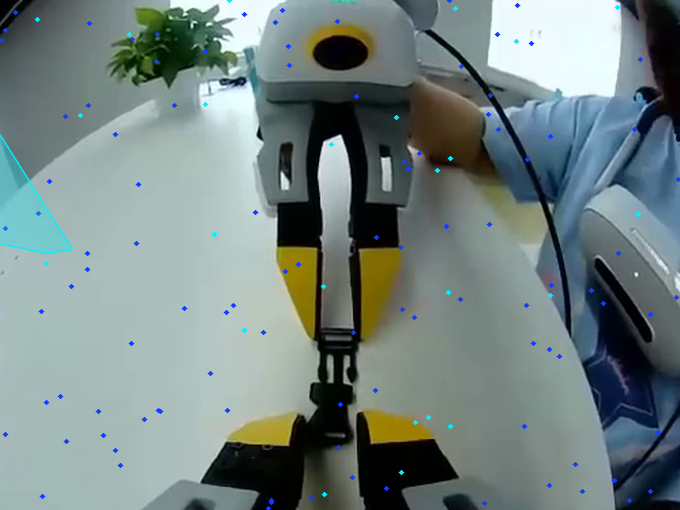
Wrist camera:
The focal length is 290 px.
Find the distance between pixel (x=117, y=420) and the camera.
~0.103 m.

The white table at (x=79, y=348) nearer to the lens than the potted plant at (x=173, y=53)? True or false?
True.

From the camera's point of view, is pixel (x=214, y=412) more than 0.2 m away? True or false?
False.

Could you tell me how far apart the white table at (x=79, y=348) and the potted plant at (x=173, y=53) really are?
~0.709 m.

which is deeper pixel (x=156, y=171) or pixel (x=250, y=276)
Pixel (x=156, y=171).

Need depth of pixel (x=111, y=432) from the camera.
~0.097 m.

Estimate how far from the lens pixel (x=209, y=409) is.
~0.119 m.

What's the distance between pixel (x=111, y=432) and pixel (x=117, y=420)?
~0.009 m.

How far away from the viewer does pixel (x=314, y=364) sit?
~0.143 m.

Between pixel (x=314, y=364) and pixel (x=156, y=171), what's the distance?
~0.365 m.

